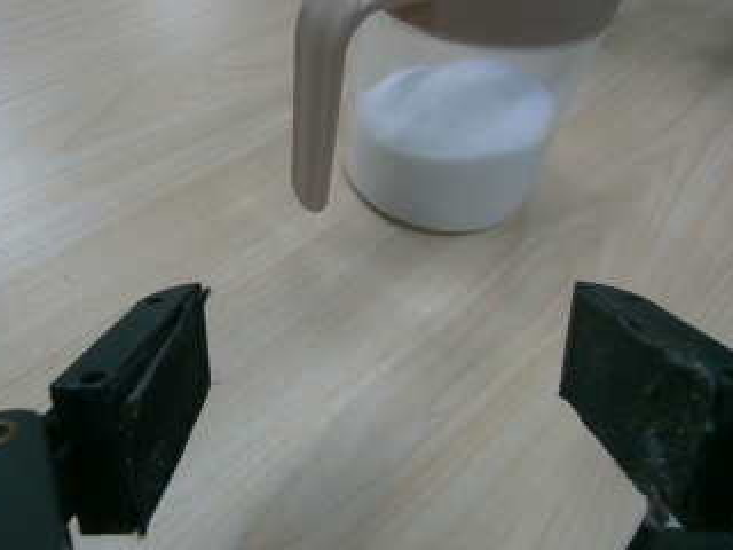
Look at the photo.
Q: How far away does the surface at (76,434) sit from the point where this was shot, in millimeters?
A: The depth is 64 mm.
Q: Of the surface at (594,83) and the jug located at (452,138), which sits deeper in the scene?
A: I'd go with the surface at (594,83).
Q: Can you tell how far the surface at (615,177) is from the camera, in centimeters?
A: About 22.8 cm.
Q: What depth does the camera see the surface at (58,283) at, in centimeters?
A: Looks like 16.7 cm.
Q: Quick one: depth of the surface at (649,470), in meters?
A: Estimated at 0.078 m.
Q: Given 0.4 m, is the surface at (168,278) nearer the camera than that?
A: Yes
